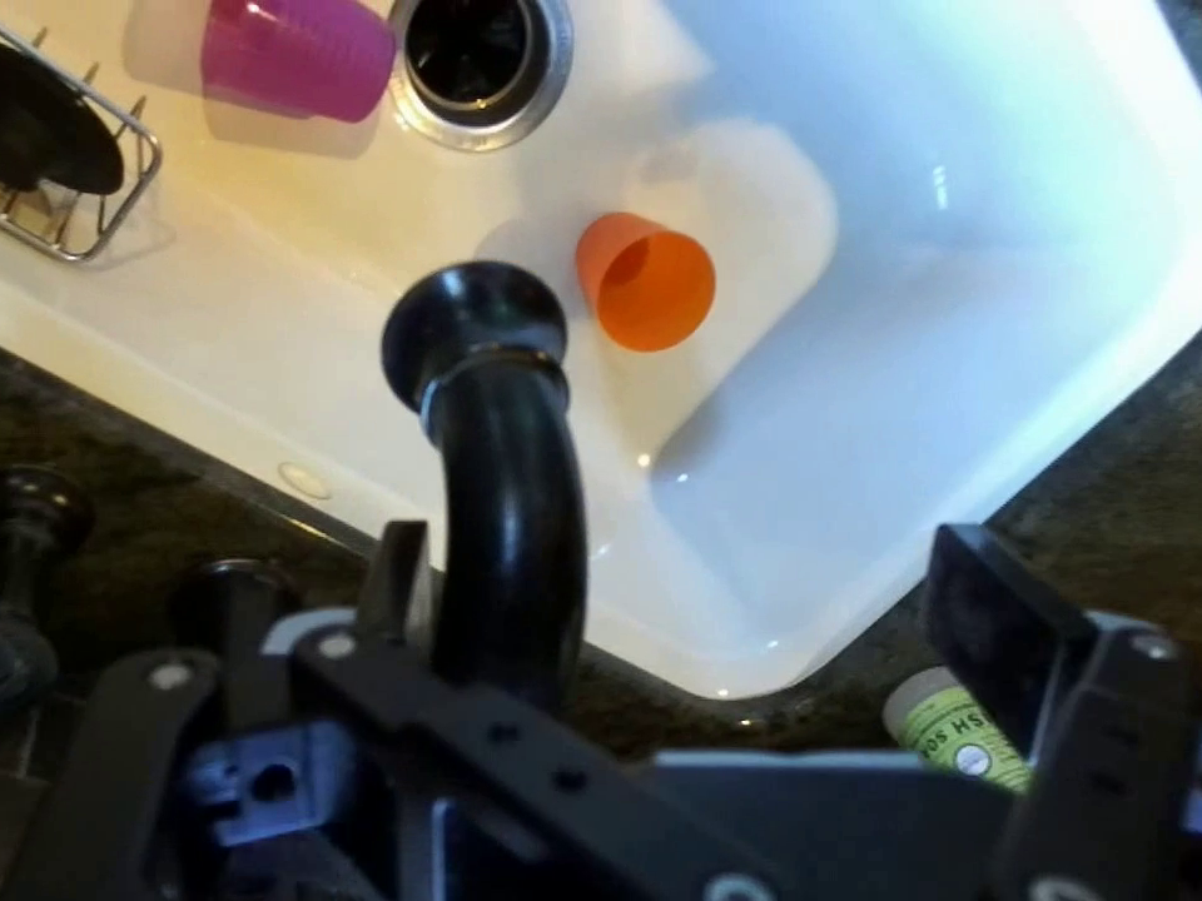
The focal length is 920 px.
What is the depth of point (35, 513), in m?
0.363
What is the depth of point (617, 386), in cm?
66.0
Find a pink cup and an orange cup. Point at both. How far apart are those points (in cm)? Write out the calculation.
Pink cup: pixel (299, 56), depth ≈ 46.0 cm
Orange cup: pixel (647, 283), depth ≈ 55.5 cm
Gap across the image ≈ 21.2 cm
Depth gap = 55.5 - 46.0 = 9.5 cm
Distance = sqrt(gap across the image^2 + depth gap^2) = sqrt(21.2^2 + 9.5^2) = 23.2 cm
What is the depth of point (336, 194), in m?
0.546
